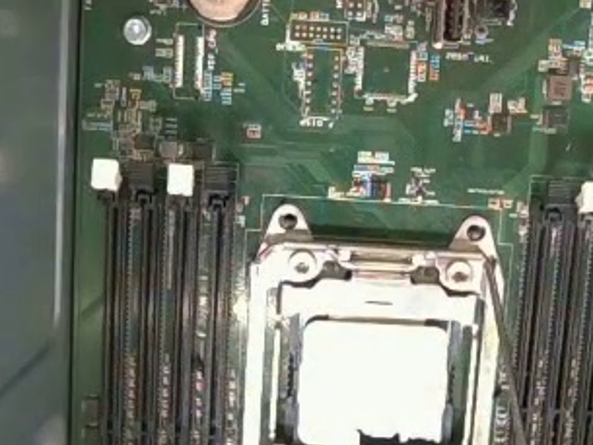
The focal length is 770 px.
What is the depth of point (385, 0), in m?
0.226
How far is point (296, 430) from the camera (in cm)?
23.5
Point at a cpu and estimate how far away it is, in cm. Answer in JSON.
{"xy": [366, 383], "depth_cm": 23.0}
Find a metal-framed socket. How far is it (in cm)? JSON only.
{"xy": [275, 284], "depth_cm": 23.1}
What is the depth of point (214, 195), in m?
0.216
